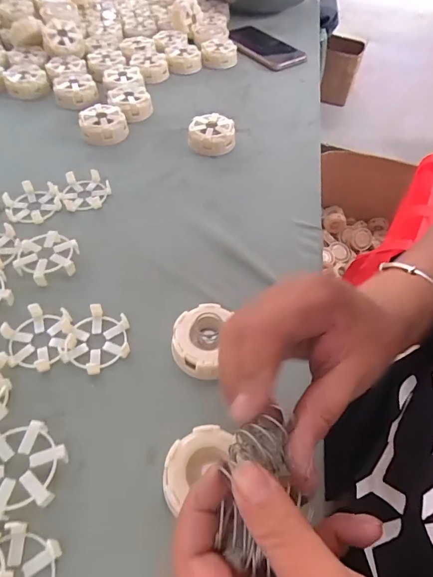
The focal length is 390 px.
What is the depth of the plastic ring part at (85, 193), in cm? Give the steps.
Opposite edges: (60, 192), (111, 192)
Physical size: about 6.0 cm
Size in the image = 111 - 60 = 51 px
Distance = focal length * physical size / size in the image = 390 * 6.0 / 51 = 45.9 cm
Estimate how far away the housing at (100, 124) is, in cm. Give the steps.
Opposite edges: (78, 124), (127, 124)
Physical size: about 6.7 cm
Size in the image = 127 - 78 = 49 px
Distance = focal length * physical size / size in the image = 390 * 6.7 / 49 = 53.3 cm
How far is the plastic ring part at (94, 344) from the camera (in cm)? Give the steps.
Opposite edges: (122, 313), (91, 375)
Physical size: about 5.9 cm
Size in the image = sqrt((122 - 91)^2 + (375 - 313)^2) = 69 px
Distance = focal length * physical size / size in the image = 390 * 5.9 / 69 = 33.3 cm
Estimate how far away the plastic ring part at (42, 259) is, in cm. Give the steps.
Opposite edges: (12, 262), (74, 262)
Physical size: about 6.2 cm
Size in the image = 74 - 12 = 62 px
Distance = focal length * physical size / size in the image = 390 * 6.2 / 62 = 39.0 cm
